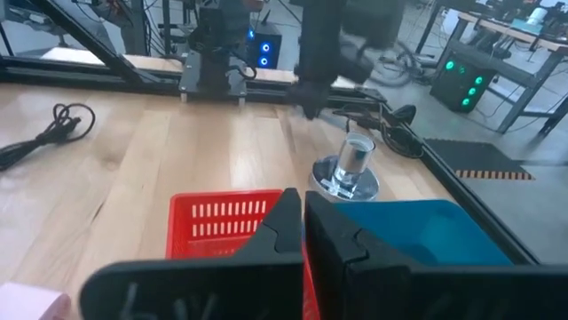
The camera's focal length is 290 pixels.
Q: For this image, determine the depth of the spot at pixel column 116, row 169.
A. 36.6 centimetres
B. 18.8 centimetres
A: A
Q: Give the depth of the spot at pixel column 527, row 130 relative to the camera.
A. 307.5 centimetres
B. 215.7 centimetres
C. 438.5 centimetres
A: A
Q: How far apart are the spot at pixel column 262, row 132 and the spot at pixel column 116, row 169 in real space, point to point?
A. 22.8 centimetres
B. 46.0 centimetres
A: A
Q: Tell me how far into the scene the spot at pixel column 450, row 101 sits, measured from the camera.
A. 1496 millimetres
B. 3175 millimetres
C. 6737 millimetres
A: B
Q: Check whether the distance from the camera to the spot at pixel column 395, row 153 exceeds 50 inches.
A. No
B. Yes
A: A
